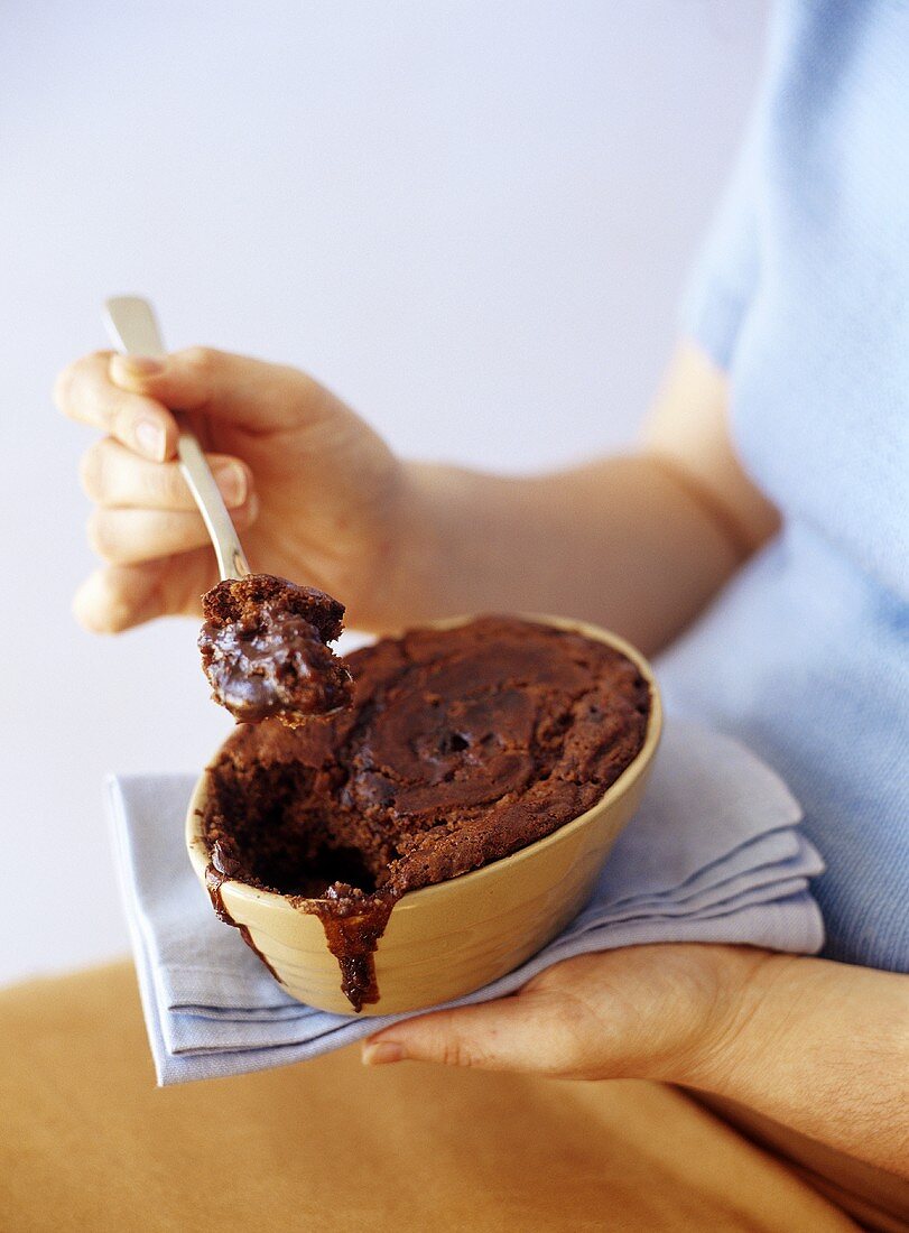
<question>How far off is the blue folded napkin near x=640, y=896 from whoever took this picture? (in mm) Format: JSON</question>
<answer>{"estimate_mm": 664}</answer>
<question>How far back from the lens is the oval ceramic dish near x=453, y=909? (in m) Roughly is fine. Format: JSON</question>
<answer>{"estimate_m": 0.58}</answer>
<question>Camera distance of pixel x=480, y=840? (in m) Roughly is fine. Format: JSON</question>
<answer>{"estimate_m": 0.59}</answer>
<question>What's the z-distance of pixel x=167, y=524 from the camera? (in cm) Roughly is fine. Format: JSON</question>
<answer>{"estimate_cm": 71}</answer>
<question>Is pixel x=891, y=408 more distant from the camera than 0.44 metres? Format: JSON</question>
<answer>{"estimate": true}</answer>
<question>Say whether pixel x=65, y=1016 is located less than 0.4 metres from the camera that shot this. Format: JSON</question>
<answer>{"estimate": false}</answer>
